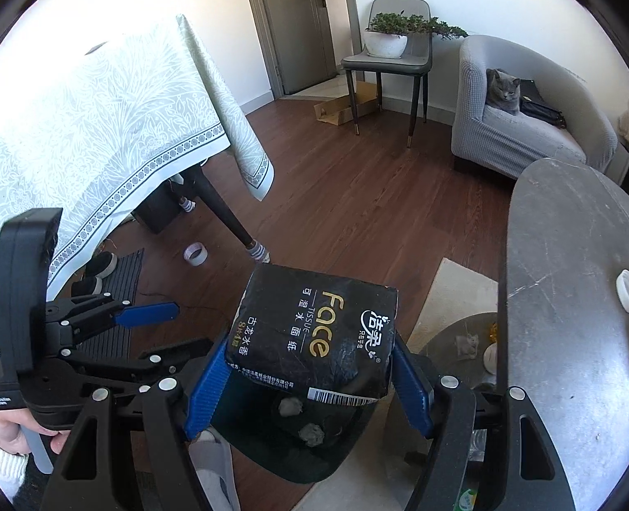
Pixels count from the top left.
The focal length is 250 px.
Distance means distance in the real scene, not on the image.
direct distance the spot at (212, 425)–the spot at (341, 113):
151 centimetres.
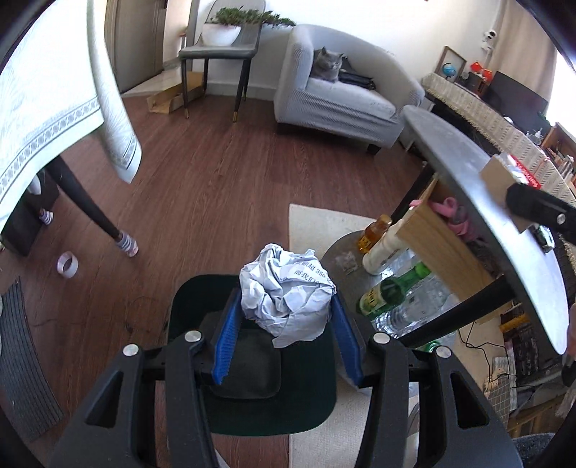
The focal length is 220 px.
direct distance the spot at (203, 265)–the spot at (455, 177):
61 centimetres.
